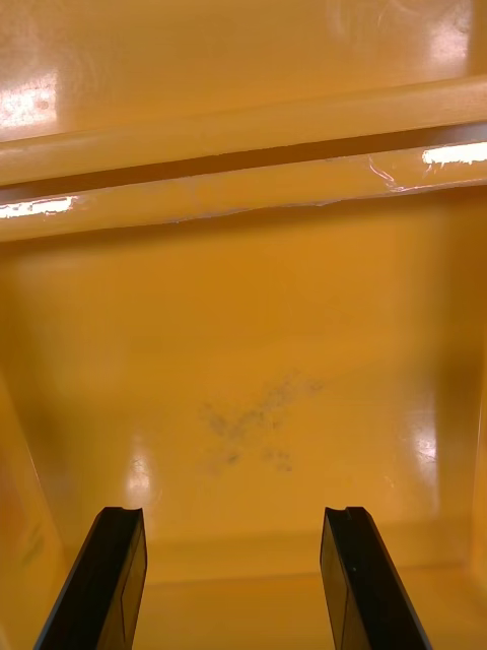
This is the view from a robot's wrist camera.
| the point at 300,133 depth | 15 cm |
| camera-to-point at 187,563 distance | 30 cm |
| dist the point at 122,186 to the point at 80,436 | 18 cm |
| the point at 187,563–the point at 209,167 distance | 28 cm |
